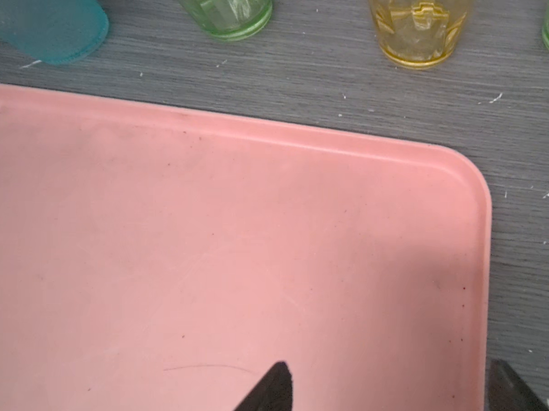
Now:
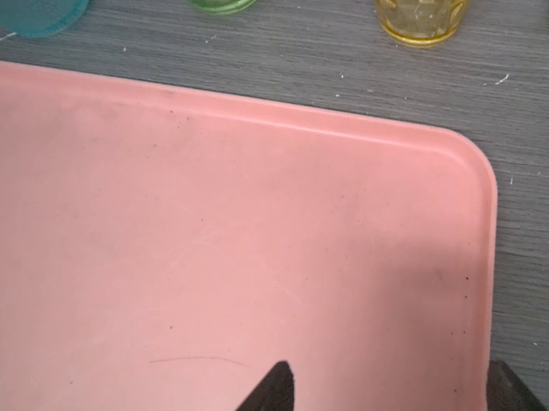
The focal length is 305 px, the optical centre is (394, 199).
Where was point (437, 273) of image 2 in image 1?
[436, 283]
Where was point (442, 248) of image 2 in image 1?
[440, 259]
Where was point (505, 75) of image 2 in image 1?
[499, 94]
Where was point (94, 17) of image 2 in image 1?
[113, 44]
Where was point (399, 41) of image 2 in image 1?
[398, 63]
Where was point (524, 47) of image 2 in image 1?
[516, 67]
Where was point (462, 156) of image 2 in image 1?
[458, 171]
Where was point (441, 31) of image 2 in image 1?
[437, 54]
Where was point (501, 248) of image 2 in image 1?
[496, 259]
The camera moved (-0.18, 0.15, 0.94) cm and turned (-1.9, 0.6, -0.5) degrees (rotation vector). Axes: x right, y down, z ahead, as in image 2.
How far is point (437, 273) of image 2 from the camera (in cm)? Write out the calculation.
Match in image 1: (436, 283)
Lens distortion: small
Without the rotation = (436, 283) rotated by (1.9, -0.6, 0.5) degrees = (432, 272)
Disparity in x = 432 - 437 = -5 px, too small to triangulate
Depth: about 16.1 cm
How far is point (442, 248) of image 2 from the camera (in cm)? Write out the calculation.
Match in image 1: (440, 259)
Lens distortion: small
Without the rotation = (440, 259) rotated by (1.9, -0.6, 0.5) degrees = (436, 249)
Disparity in x = 436 - 442 = -6 px, too small to triangulate
Depth: about 16.5 cm
